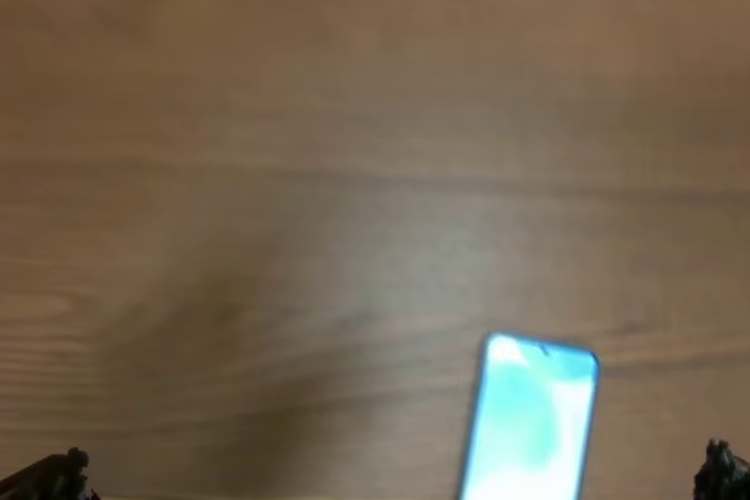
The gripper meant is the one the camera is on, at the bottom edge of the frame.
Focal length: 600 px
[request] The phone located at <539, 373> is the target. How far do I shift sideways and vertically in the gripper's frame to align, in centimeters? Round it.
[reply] 11 centimeters to the right and 15 centimeters down
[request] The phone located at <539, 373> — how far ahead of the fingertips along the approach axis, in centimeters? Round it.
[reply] 24 centimeters
